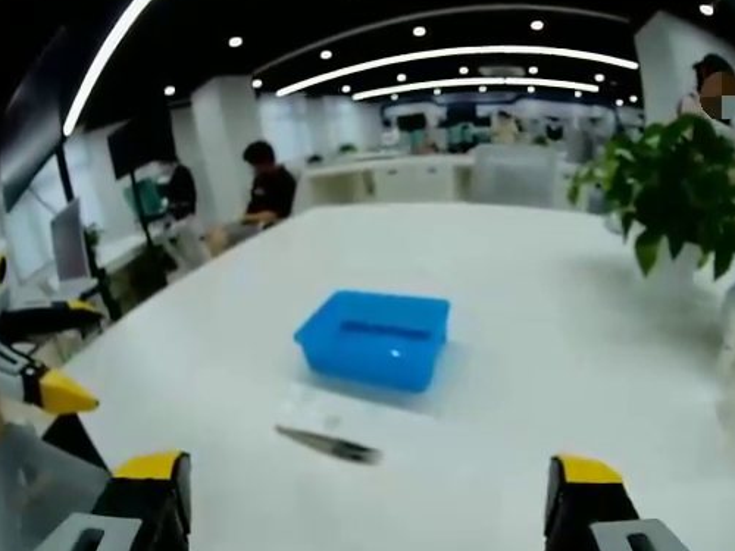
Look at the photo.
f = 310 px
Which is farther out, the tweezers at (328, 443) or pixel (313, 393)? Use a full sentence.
Of the tweezers at (328, 443) and pixel (313, 393), the more remote from the camera is pixel (313, 393).
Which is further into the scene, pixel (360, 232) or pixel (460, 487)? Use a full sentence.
Between pixel (460, 487) and pixel (360, 232), the one that lies farther from the camera is pixel (360, 232).
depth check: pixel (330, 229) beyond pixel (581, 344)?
yes
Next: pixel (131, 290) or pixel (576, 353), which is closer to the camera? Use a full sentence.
Measured from the camera, the closer of pixel (131, 290) and pixel (576, 353) is pixel (576, 353).
